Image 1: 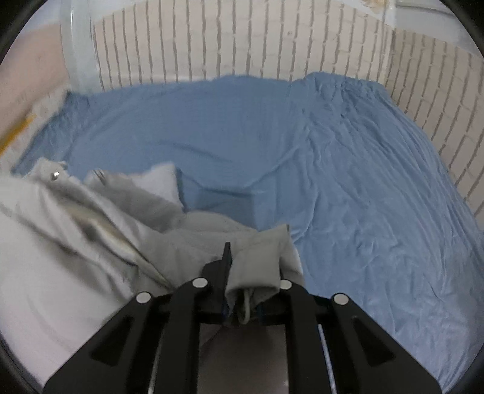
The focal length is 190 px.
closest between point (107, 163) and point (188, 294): point (188, 294)
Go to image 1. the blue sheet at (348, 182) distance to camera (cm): 39.5
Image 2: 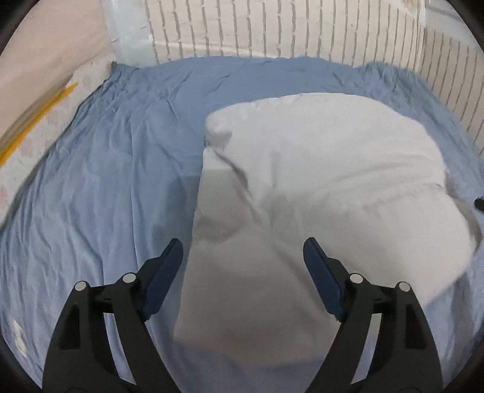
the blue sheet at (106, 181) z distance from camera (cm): 34.9
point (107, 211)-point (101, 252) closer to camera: point (101, 252)
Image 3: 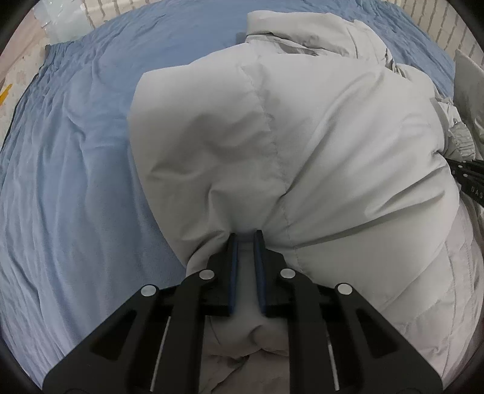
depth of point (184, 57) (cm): 20.4
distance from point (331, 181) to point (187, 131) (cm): 8.5
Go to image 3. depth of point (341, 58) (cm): 11.5
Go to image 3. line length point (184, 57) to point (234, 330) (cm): 30.4
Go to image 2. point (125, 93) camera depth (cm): 65.6
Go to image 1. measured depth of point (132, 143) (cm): 43.1
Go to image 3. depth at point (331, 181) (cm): 9.5
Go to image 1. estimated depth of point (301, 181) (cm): 37.7
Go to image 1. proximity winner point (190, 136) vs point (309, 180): point (309, 180)
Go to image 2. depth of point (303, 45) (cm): 81.2
